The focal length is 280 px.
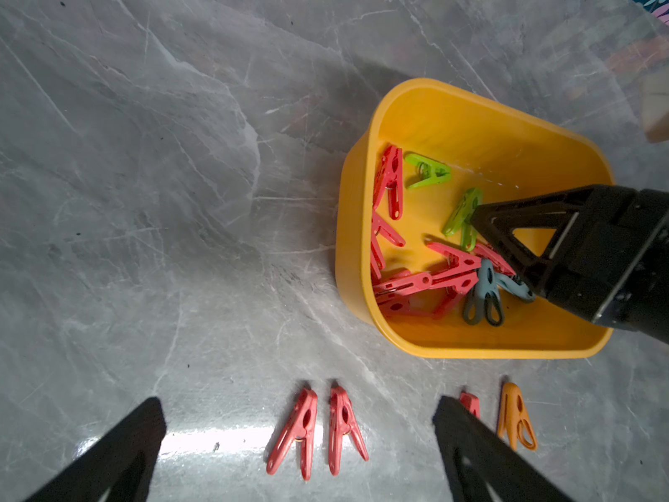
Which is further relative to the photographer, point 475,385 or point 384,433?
point 475,385

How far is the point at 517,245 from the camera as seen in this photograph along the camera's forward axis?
20.9cm

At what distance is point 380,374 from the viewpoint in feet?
0.77

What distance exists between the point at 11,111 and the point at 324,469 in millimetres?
300

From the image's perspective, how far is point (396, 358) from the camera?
0.796 feet

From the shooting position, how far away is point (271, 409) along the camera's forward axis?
7.73 inches

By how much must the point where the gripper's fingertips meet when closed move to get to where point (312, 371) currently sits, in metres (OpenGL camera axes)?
(-0.007, -0.035, -0.116)

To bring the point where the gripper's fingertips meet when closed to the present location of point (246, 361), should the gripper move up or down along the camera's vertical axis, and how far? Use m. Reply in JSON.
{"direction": "down", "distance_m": 0.022}

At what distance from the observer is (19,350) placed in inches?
5.49

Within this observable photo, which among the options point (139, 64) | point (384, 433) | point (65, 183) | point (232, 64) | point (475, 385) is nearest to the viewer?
point (65, 183)

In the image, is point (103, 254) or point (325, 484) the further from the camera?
point (325, 484)

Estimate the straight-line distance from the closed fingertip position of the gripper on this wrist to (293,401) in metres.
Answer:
0.12

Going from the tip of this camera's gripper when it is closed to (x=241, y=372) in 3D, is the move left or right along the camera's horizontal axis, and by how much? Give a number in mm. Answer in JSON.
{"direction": "left", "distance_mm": 56}

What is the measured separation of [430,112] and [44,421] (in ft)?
1.00

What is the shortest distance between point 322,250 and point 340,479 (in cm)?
16.4

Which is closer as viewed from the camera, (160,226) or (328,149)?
(160,226)

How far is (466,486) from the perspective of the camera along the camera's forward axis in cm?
8.5

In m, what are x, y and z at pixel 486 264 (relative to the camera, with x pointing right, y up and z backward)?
(0.131, -0.011, -0.261)

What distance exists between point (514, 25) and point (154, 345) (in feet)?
1.51

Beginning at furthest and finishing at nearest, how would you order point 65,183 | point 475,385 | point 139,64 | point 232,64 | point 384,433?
point 475,385 > point 384,433 > point 232,64 > point 139,64 > point 65,183

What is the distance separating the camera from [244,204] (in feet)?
0.65

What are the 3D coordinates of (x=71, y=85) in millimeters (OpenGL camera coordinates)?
(-163, 96, -157)

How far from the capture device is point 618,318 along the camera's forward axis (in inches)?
5.91

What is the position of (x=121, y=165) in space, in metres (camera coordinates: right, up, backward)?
(-0.137, 0.051, -0.166)

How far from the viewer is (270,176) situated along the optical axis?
0.21m

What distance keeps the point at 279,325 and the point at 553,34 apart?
0.45m

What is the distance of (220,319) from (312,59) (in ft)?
0.67
